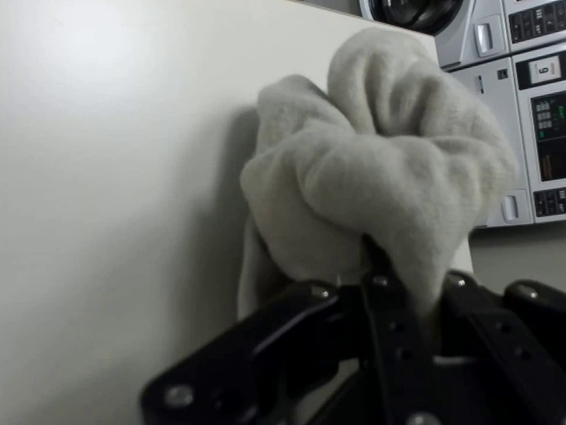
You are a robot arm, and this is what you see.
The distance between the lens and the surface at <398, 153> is 14 cm.
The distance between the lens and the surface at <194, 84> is 22 cm.
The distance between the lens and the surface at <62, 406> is 16 cm.
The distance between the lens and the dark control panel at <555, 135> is 172 cm.
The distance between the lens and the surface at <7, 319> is 15 cm.
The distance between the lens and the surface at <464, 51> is 183 cm.
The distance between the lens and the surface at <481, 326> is 9 cm.
